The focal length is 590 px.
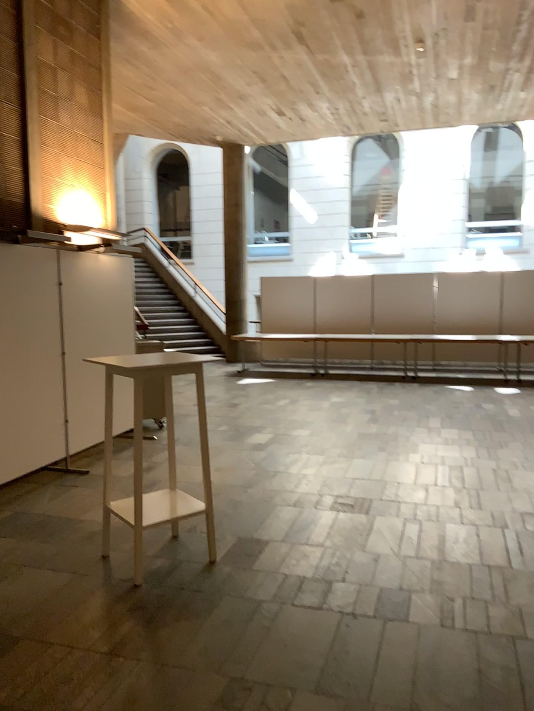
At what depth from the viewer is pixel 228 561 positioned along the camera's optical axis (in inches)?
134

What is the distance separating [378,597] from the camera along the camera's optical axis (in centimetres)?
299

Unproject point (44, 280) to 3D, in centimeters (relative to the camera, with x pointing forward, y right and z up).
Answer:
(485, -181, 55)

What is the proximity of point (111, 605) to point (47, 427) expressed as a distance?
236cm

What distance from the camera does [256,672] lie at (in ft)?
7.89

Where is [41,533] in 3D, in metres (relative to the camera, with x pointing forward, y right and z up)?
(3.81, -1.44, -1.19)

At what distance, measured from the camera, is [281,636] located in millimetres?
2654

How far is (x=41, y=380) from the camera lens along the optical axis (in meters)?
4.85

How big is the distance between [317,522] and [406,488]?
3.17ft

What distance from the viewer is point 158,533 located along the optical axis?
374cm

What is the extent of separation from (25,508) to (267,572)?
79.1 inches

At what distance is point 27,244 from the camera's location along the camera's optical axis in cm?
464

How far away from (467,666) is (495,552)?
1.19 m

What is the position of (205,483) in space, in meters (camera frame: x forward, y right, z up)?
(3.41, -0.34, -0.78)

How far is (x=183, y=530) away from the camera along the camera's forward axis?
3.79 m

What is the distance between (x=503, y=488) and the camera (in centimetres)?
453

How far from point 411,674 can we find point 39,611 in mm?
1762
